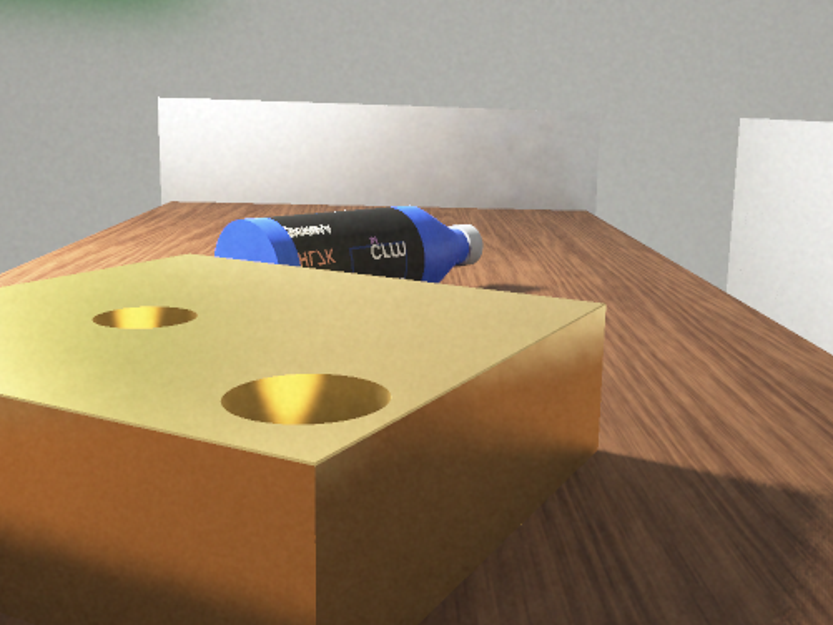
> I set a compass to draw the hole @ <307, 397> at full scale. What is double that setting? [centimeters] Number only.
4.2
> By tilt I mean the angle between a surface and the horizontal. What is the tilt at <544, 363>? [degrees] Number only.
90
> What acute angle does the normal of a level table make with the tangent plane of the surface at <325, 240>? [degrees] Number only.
39
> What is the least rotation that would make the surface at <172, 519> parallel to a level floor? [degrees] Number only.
90
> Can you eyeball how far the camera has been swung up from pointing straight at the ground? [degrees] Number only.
78
